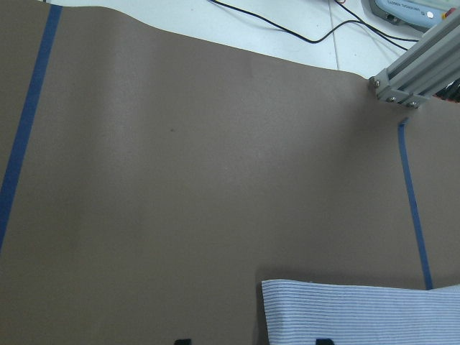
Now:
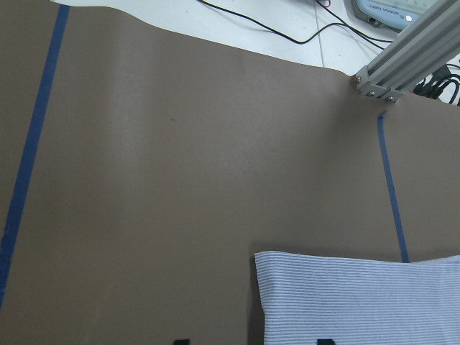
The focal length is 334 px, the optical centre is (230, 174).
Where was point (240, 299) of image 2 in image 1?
[245, 333]
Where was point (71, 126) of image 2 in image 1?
[60, 139]
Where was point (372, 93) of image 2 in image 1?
[393, 99]
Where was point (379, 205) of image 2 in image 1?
[400, 223]
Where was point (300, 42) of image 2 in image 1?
[313, 41]
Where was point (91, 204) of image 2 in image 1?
[80, 227]
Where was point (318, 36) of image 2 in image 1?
[333, 34]
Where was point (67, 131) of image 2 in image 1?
[56, 145]
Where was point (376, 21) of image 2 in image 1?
[395, 18]
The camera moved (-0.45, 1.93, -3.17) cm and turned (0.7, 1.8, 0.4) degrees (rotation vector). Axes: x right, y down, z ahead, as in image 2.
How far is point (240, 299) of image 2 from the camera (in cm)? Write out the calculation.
In image 1: (245, 333)
Lens distortion: small
Corrected for the turn = (245, 333) rotated by (-0.7, -1.8, -0.4) degrees = (236, 338)
Shift in y = 338 − 299 = 39 px
Pixels from centre = 338 − 174 = 164 px
Depth = (focal length × move down − pixels from centre × move ahead) ÷ shift = (334 × 1.93 − 164 × (-3.17)) ÷ 39 = (644.62 − (-519.88)) ÷ 39 = 1164.5 ÷ 39 = 29.9 cm
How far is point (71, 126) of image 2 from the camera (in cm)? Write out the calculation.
In image 1: (60, 139)
Lens distortion: small
Corrected for the turn = (60, 139) rotated by (-0.7, -1.8, -0.4) degrees = (47, 144)
Shift in x = 47 − 71 = -24 px
Pixels from centre = 47 − 230 = -183 px
Depth = (focal length × move right − pixels from centre × move ahead) ÷ shift = (334 × (-0.45) − (-183) × (-3.17)) ÷ (-24) = (-150.3 − 580.11) ÷ (-24) = -730.41 ÷ (-24) = 30.4 cm
